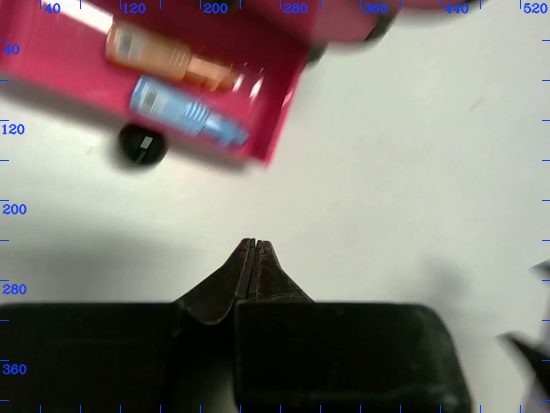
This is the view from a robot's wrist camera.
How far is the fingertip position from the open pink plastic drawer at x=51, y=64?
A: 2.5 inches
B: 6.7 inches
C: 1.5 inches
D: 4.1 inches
B

